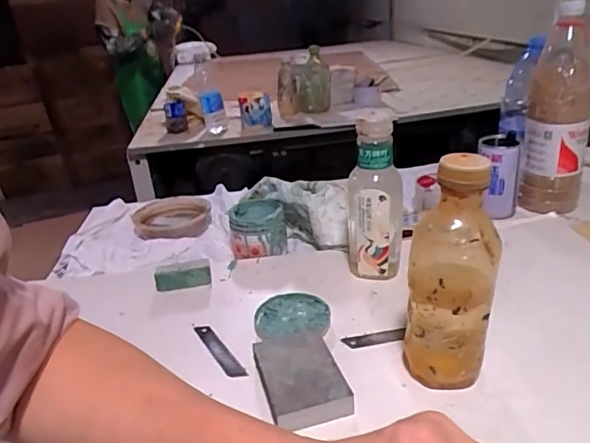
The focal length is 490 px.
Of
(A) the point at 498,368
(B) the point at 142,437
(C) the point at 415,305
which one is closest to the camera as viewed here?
(B) the point at 142,437

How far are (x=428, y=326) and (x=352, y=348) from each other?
4.43 inches

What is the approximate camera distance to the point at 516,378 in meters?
0.447

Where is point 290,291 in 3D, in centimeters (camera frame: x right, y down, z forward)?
(-0.5, 8.6, 59.5)

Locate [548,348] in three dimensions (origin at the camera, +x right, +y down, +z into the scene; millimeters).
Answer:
(245, 123, 471)

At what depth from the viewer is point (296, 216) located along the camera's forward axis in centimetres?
74.0

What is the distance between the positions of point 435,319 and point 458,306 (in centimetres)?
2.3

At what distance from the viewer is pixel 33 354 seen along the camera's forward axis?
288 millimetres

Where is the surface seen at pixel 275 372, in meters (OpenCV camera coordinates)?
(-0.017, 0.138, 0.445)

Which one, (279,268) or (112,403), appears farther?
(279,268)

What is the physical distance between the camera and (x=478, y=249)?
37.6cm

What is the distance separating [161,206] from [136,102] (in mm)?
1934

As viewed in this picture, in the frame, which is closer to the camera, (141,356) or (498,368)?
(141,356)

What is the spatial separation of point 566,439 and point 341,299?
269mm

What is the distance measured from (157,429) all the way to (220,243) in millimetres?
529

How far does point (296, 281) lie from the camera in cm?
61.6

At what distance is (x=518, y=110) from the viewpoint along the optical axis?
35.07 inches

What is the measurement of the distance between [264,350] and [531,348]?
26.2cm

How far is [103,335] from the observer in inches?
12.99

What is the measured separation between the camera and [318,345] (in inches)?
18.61

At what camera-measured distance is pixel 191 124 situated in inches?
61.07

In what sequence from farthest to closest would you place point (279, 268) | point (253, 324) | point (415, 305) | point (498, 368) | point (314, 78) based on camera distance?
1. point (314, 78)
2. point (279, 268)
3. point (253, 324)
4. point (498, 368)
5. point (415, 305)

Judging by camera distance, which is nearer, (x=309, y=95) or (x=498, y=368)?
(x=498, y=368)
